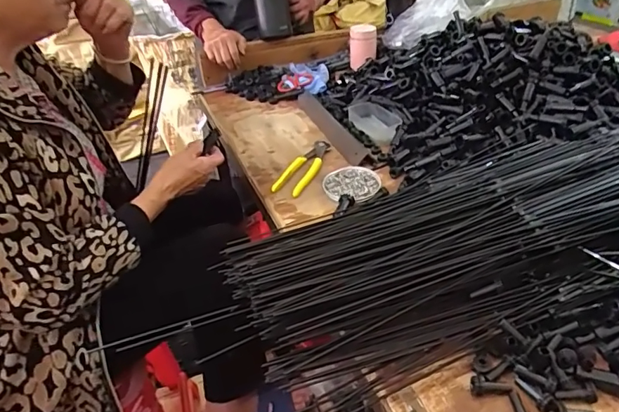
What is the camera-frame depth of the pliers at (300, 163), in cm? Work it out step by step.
Opposite edges: (320, 140), (276, 192)
Actual size across the view: about 11.8 cm
Size in pixels = sqrt((320 - 276)^2 + (192 - 140)^2) = 68 px
Focal length: about 480 px
Depth = focal length * actual size / size in pixels = 480 * 11.8 / 68 = 83.3 cm
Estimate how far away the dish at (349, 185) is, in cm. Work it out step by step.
Opposite edges: (322, 183), (382, 185)
Actual size across the view: about 9.9 cm
Size in pixels = sqrt((382 - 322)^2 + (185 - 183)^2) = 60 px
Depth = focal length * actual size / size in pixels = 480 * 9.9 / 60 = 79.2 cm
